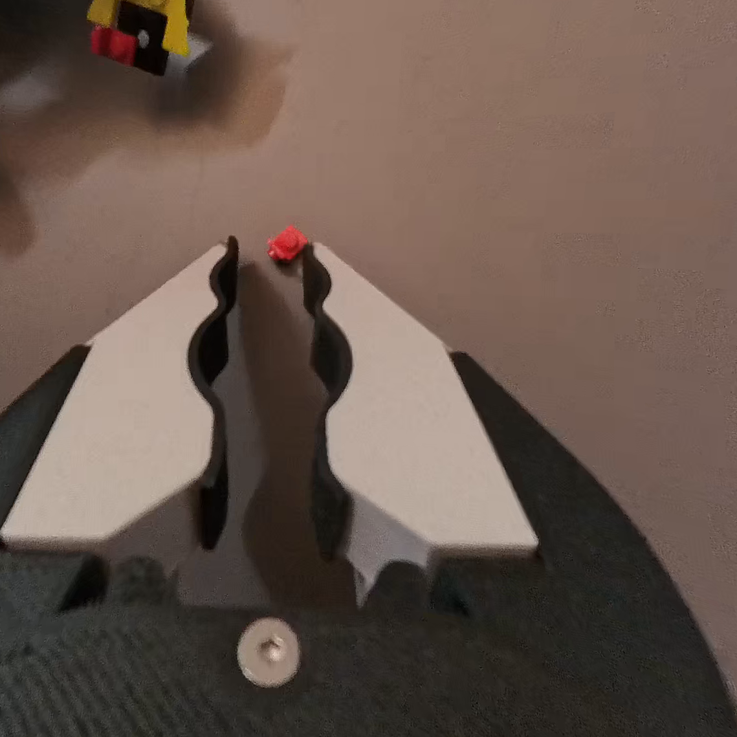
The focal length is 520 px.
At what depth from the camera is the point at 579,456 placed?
0.156 metres

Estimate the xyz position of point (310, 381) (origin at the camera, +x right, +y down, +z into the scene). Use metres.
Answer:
(-0.019, 0.002, 0.154)

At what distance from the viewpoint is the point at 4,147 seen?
0.148m

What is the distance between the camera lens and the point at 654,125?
0.503 feet

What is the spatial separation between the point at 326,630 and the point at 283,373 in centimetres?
10.3

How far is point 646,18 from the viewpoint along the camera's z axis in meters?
0.152

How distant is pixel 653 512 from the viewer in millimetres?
157

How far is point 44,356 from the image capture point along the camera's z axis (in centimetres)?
15.1

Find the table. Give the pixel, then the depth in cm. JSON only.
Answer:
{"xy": [593, 141], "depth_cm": 15.3}

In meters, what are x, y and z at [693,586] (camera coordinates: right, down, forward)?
(0.077, 0.051, 0.157)

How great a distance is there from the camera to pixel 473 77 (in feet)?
0.497

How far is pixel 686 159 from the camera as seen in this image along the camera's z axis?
0.504 feet

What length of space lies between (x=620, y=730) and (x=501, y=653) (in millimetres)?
10
